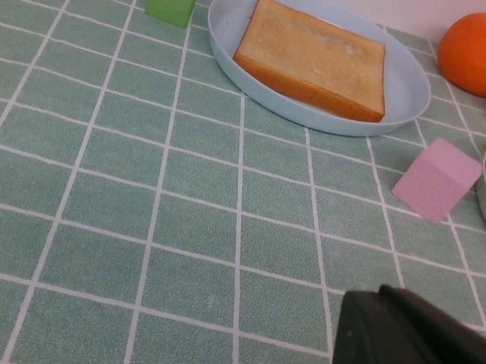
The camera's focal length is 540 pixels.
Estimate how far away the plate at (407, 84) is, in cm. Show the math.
Physical size ≈ 17.9 cm
Edges: (209, 10), (418, 115)
Apparent size = sqrt((418 - 209)^2 + (115 - 10)^2) = 234 px
Depth = focal length * physical size / apparent size = 540 * 17.9 / 234 = 41.3 cm
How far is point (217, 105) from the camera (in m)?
0.38
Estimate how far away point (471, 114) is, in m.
0.46
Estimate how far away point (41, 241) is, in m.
0.26
